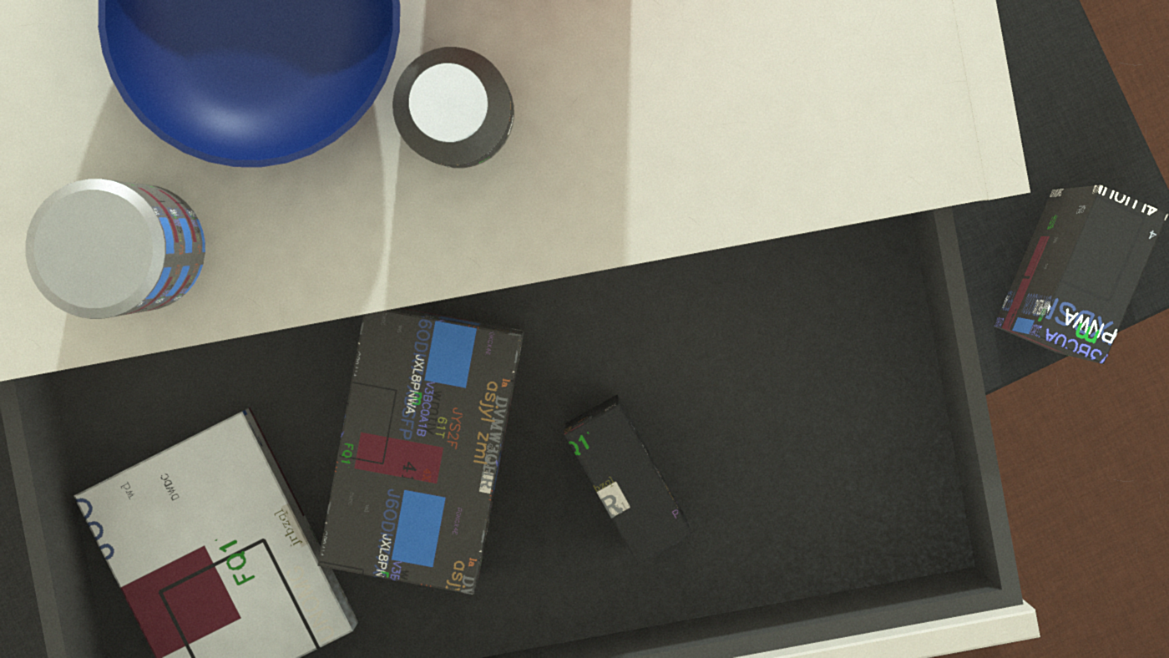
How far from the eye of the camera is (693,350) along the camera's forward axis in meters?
1.460

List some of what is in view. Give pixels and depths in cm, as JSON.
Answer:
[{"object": "can", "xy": [113, 248], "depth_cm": 118.8}]

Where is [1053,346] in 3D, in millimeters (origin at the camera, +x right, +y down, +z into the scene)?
(266, 10, 1784)

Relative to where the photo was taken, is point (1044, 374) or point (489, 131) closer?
point (489, 131)

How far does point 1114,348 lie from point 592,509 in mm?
1217

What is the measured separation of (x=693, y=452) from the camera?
57.55 inches

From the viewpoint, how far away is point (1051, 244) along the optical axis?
1.808 metres

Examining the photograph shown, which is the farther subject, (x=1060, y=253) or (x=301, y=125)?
(x=1060, y=253)

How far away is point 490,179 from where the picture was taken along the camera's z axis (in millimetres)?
1321

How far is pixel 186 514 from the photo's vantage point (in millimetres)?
1426

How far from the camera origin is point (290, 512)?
1.426m

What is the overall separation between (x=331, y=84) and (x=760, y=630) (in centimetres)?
30.5

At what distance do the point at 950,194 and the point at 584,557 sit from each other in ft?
0.871

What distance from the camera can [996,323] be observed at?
1.896 m

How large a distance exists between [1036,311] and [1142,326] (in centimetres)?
86.6

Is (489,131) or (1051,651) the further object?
(1051,651)

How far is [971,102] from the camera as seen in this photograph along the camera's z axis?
1319 mm

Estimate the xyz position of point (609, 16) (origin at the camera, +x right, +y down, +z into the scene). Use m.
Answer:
(0.011, -0.131, 1.319)
